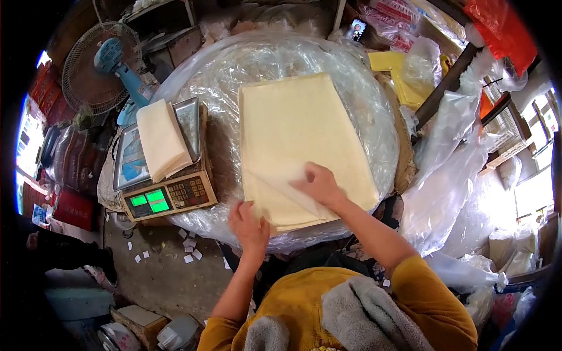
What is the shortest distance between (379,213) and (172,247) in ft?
3.397

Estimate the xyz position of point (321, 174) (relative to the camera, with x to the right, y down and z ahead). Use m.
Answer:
(0.061, 0.005, 0.372)

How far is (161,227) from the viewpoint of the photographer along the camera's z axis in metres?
0.801

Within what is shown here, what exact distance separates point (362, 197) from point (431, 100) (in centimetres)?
36.7

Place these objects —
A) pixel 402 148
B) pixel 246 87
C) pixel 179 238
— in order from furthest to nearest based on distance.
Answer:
pixel 179 238 > pixel 246 87 > pixel 402 148

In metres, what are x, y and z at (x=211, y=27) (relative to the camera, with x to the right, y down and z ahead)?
(-0.424, -0.759, 0.645)

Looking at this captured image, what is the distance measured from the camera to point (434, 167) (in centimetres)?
37.7

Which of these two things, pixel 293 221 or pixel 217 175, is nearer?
pixel 293 221

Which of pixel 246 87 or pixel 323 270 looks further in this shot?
pixel 246 87

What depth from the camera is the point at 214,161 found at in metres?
0.510

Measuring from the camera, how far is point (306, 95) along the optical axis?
22.01 inches

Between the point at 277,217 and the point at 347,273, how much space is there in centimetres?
22.2

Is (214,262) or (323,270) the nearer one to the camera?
(323,270)

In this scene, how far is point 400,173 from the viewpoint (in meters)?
0.492

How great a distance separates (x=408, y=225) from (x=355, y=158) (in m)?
0.437

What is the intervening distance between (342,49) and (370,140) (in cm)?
44.1

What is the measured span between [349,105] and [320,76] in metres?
0.150

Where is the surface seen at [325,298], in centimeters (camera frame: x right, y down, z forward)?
(4.9, 18.3, 20.9)

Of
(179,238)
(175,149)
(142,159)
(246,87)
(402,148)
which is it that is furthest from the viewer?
(179,238)

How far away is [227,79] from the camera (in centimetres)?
61.5

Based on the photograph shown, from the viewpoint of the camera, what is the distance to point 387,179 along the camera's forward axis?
0.489 meters

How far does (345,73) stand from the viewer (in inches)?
24.88

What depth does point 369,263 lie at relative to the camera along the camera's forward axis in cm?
46.5
